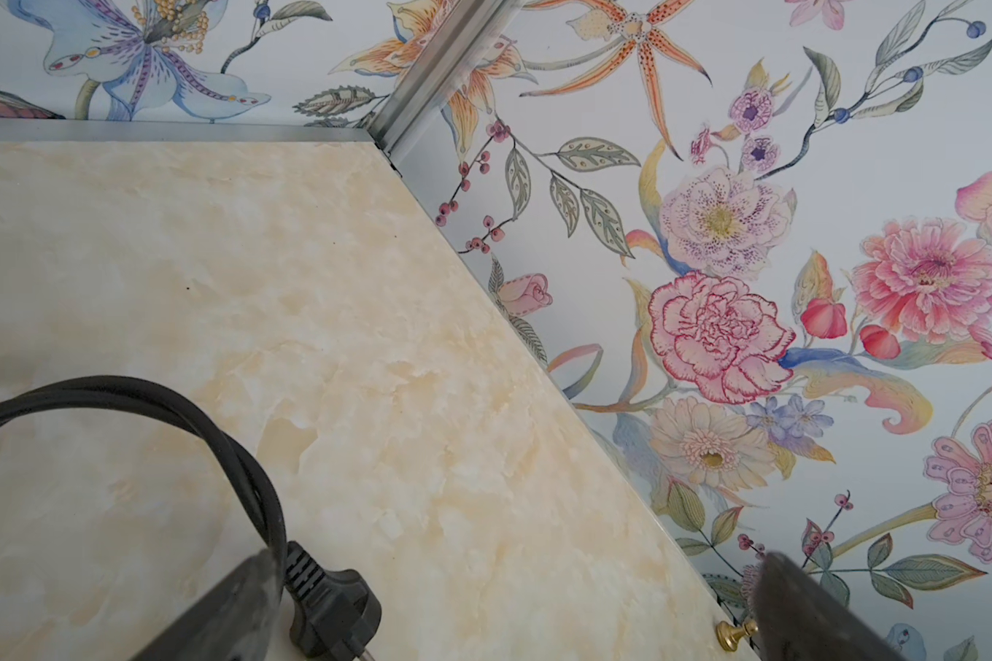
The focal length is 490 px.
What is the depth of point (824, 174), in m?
0.465
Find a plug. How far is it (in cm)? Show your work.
Pixel: (338, 606)
Endpoints: (295, 608), (381, 608)
Size in pixels = 381 − 295 = 86 px
Real size ≈ 3.8 cm
Distance from the camera = focal length × real size ÷ size in pixels = 490 × 3.8 ÷ 86 = 21.7 cm
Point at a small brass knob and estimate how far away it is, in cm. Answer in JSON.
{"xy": [731, 634], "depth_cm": 49.0}
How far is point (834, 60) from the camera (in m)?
0.440
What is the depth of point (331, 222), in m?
0.419
